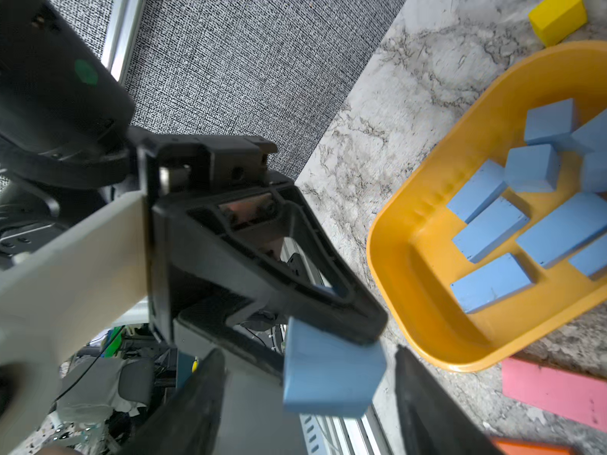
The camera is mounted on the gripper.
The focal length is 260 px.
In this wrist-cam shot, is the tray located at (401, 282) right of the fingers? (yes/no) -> Yes
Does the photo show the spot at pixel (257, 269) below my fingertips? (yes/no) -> No
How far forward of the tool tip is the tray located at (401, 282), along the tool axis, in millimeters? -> 168
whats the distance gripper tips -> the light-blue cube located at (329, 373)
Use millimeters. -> 11
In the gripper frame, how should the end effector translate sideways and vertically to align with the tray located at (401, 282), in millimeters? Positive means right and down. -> 102, 102
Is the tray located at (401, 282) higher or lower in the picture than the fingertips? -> Higher
